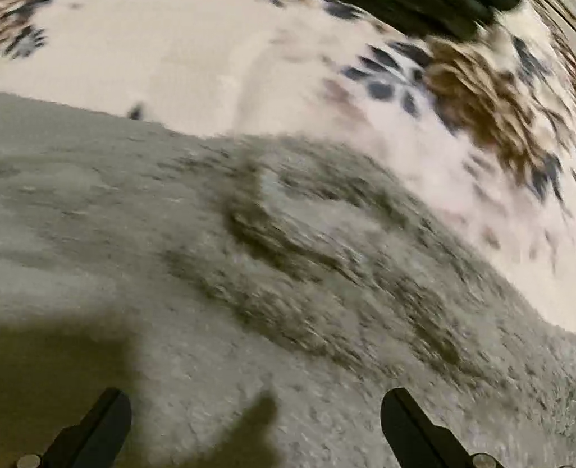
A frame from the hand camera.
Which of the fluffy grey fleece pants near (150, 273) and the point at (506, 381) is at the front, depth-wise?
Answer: fluffy grey fleece pants near (150, 273)
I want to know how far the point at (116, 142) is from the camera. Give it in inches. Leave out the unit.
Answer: 7.1
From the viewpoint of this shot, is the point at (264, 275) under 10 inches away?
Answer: Yes
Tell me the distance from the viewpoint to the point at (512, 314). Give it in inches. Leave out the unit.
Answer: 8.6
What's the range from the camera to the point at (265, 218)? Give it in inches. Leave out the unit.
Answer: 7.3
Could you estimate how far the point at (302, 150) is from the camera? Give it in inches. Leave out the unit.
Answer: 8.2
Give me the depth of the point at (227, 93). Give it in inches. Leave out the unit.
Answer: 8.1
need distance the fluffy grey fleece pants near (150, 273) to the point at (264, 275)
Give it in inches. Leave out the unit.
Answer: 2.4
